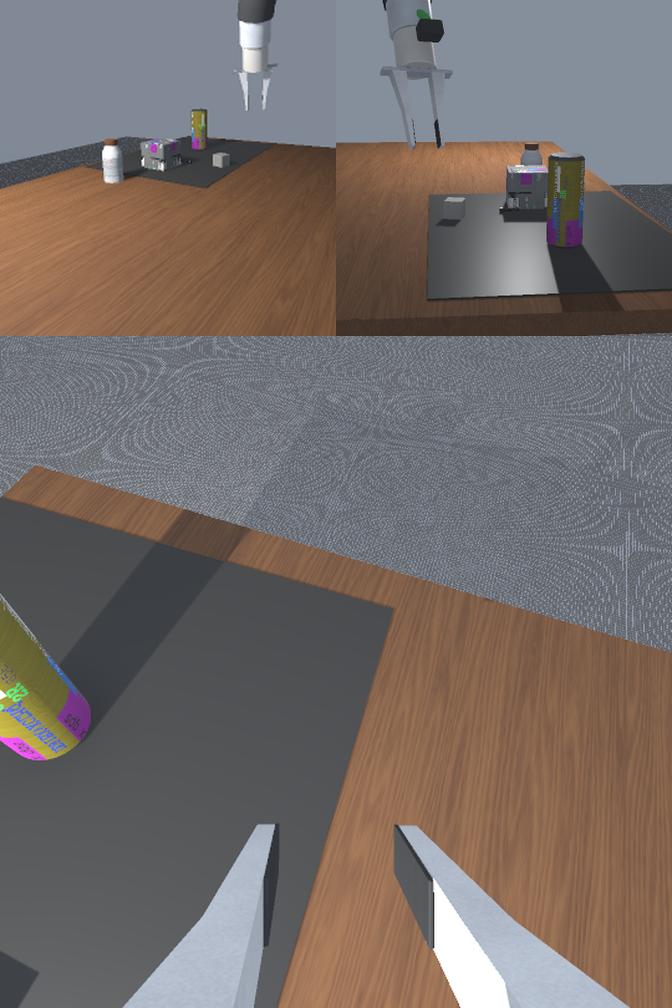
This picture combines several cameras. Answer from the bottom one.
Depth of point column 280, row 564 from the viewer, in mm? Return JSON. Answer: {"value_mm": 400}
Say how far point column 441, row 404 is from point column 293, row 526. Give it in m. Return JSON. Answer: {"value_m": 1.103}
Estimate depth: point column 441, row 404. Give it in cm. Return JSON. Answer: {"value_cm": 223.4}
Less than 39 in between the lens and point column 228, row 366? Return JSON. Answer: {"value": false}
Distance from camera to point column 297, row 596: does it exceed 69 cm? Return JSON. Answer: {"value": false}
